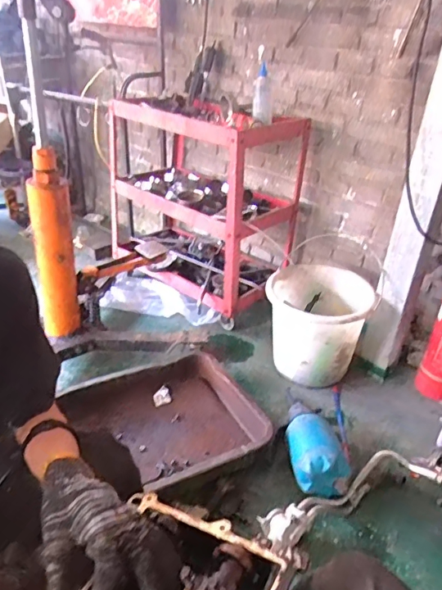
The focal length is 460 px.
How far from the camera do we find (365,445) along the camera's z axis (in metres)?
1.358

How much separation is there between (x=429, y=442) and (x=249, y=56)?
60.17 inches

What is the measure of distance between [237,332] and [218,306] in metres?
0.131

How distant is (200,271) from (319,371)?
0.687m

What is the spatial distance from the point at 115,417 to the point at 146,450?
174 mm

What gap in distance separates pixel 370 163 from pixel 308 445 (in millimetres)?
1031

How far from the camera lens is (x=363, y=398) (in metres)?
1.550

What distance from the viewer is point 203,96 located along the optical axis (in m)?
1.971

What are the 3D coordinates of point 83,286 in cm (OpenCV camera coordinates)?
(-48.0, -3.0, 160.7)

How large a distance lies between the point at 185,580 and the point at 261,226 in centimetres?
159.3

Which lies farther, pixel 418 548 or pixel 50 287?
pixel 50 287

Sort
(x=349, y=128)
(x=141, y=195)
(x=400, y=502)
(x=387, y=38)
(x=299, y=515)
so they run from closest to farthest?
(x=299, y=515) < (x=400, y=502) < (x=387, y=38) < (x=349, y=128) < (x=141, y=195)

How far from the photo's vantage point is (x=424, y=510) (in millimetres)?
1201

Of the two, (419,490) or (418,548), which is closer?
(418,548)

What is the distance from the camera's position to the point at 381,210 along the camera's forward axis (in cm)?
157.6

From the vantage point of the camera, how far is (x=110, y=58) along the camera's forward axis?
2.228m

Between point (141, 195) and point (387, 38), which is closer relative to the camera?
point (387, 38)

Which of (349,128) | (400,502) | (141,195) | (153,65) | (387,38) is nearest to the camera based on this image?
(400,502)

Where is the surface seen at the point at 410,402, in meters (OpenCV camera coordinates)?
(0.640, 0.364, 1.562)

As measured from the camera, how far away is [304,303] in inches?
65.52

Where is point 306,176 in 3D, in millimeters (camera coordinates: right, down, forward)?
(326, -451, 1765)

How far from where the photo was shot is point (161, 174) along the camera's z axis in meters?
2.033

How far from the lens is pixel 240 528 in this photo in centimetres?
110.1
